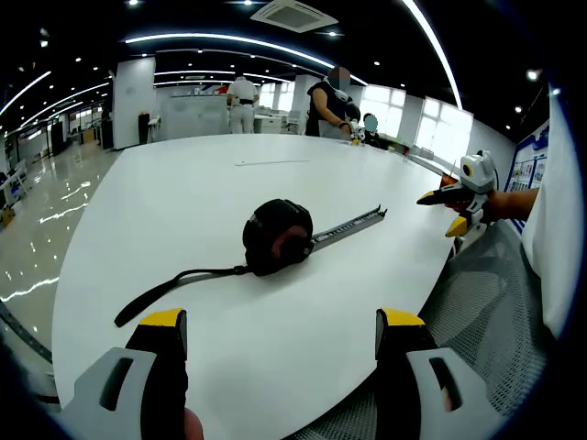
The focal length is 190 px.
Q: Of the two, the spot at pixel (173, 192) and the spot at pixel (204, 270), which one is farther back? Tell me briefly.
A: I think the spot at pixel (173, 192).
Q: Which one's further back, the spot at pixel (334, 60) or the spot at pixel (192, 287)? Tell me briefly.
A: Farther: the spot at pixel (334, 60)
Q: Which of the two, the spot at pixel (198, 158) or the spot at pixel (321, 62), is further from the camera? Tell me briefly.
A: The spot at pixel (321, 62) is farther.
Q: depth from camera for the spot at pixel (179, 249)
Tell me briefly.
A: Roughly 24.3 centimeters.
